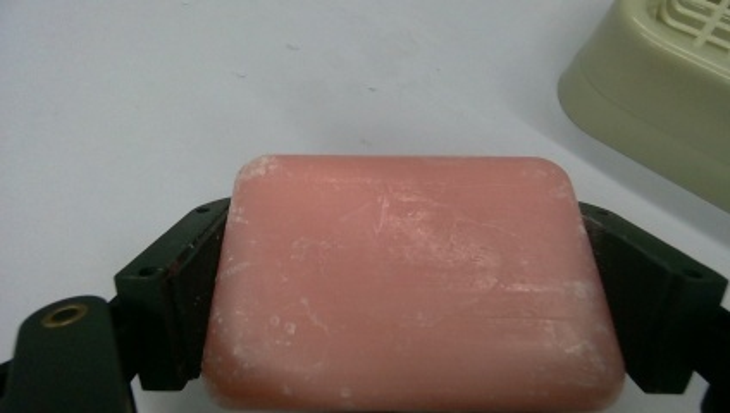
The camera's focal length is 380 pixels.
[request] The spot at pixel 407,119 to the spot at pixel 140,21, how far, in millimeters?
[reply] 117 mm
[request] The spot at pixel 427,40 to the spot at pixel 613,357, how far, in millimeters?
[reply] 122 mm
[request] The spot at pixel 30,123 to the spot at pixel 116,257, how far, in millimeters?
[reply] 65 mm
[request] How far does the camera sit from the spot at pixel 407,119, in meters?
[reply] 0.126 m
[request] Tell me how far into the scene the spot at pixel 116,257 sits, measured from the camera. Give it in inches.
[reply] 4.1 in
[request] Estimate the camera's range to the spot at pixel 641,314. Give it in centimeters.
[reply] 6.7 cm
